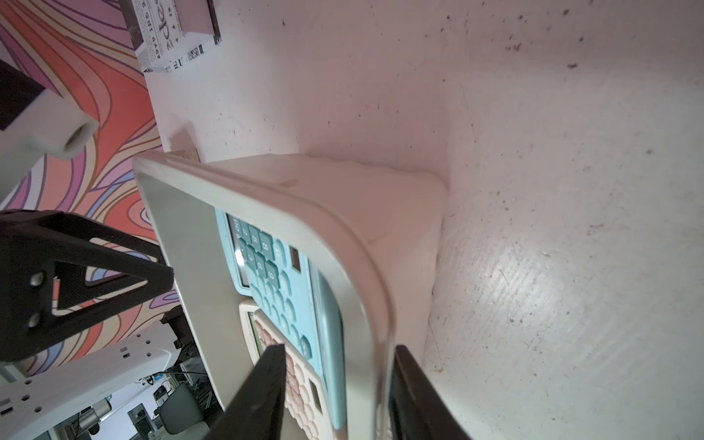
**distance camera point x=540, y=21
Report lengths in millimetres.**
129

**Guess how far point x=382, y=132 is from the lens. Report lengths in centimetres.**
20.5

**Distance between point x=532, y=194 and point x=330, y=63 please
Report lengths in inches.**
7.2

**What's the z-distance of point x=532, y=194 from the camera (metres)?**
0.155

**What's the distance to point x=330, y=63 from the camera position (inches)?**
8.5

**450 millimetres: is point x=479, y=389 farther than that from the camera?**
No

